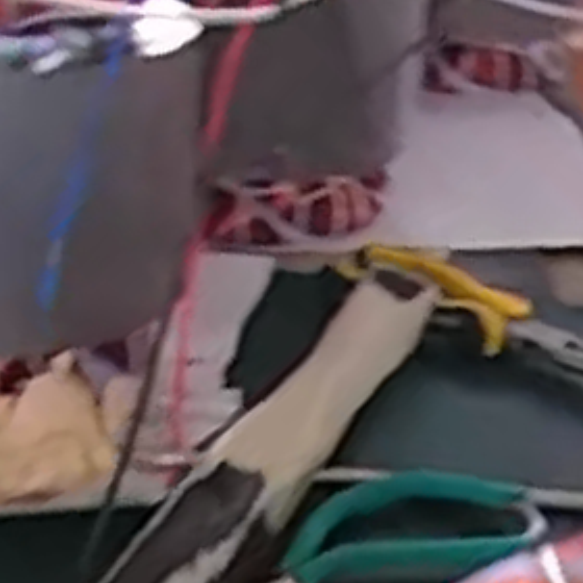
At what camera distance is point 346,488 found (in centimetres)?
52.5

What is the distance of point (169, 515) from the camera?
0.452 meters

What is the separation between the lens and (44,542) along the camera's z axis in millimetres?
482

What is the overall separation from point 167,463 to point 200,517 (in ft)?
0.295

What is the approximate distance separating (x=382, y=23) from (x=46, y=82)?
210 mm

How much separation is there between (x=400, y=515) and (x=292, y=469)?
4.9cm

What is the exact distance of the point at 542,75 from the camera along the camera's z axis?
3.380 feet

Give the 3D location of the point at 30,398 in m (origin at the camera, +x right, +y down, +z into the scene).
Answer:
(-0.087, 0.036, 0.507)

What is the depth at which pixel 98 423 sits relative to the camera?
0.529m

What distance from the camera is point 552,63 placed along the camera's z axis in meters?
1.031

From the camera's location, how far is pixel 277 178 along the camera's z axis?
733 mm

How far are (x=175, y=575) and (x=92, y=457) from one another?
0.093m

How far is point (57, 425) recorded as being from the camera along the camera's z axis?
1.688 ft

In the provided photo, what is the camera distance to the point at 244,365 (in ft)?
2.023

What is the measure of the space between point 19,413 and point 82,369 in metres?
0.034

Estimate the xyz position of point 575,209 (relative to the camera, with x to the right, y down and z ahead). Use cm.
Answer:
(19.0, -5.5, 101.1)

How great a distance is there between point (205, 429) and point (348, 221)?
0.757ft

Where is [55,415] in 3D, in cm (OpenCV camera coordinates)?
(-8.0, 4.2, 51.3)
